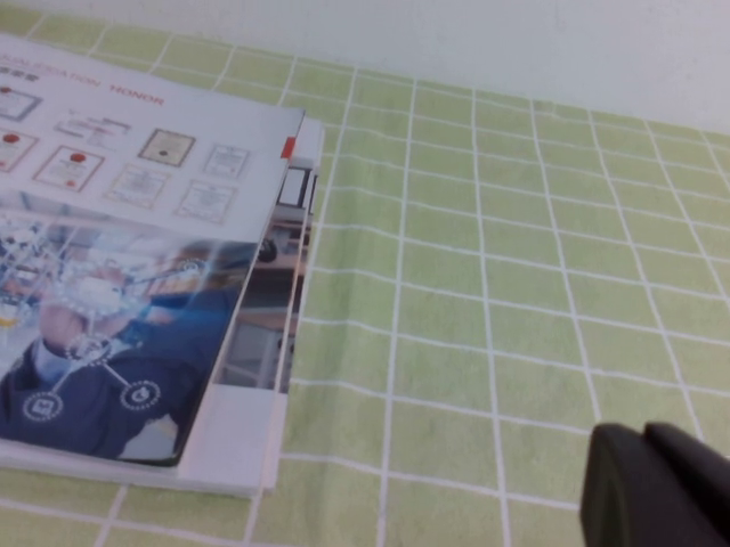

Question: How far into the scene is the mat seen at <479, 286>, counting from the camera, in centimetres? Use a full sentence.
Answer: The range from the camera to the mat seen at <479, 286> is 40.7 cm.

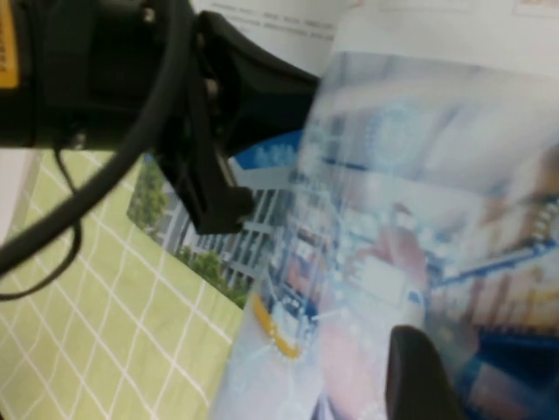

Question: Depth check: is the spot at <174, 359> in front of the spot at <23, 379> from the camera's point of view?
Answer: Yes

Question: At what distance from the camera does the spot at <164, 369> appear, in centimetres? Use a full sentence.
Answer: The camera sees the spot at <164, 369> at a depth of 34.2 cm.

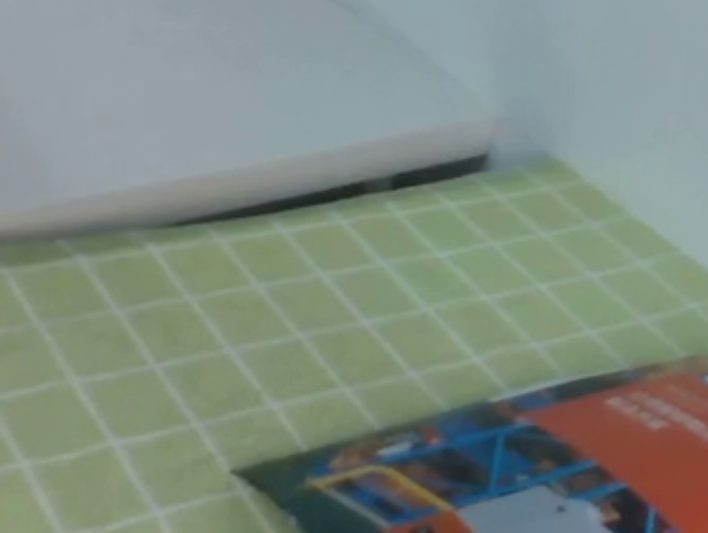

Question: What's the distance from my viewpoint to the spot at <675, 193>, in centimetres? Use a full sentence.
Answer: Relative to the camera, the spot at <675, 193> sits at a depth of 75.7 cm.

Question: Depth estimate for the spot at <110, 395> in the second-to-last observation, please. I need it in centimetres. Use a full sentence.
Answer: The spot at <110, 395> in the second-to-last observation appears at a camera distance of 38.2 cm.

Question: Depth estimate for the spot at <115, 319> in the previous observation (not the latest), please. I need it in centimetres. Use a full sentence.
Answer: The range from the camera to the spot at <115, 319> in the previous observation (not the latest) is 38.9 cm.

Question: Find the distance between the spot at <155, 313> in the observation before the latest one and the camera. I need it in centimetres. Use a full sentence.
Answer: Along the camera's viewing axis, the spot at <155, 313> in the observation before the latest one is 35.5 cm out.

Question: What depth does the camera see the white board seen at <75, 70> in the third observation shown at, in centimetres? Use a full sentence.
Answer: The white board seen at <75, 70> in the third observation shown has a depth from the camera of 86.9 cm.

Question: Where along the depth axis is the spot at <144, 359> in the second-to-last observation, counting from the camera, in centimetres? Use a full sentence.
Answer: Along the camera's viewing axis, the spot at <144, 359> in the second-to-last observation is 35.8 cm out.

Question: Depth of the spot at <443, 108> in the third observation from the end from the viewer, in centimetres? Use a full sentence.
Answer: The depth at the spot at <443, 108> in the third observation from the end is 58.3 cm.

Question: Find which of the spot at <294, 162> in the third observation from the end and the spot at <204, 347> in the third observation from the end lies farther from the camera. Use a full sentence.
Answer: Between the spot at <294, 162> in the third observation from the end and the spot at <204, 347> in the third observation from the end, the greater distance from the camera belongs to the spot at <294, 162> in the third observation from the end.

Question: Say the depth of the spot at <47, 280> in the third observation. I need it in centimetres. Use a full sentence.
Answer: The z-distance from the camera to the spot at <47, 280> in the third observation is 65.4 cm.

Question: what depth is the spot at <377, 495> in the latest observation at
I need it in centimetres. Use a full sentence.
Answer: The z-distance from the camera to the spot at <377, 495> in the latest observation is 51.4 cm.

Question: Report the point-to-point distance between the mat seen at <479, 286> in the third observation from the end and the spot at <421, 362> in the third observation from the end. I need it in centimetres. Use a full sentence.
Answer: Measured in 3D, the distance from the mat seen at <479, 286> in the third observation from the end to the spot at <421, 362> in the third observation from the end is 8.1 cm.

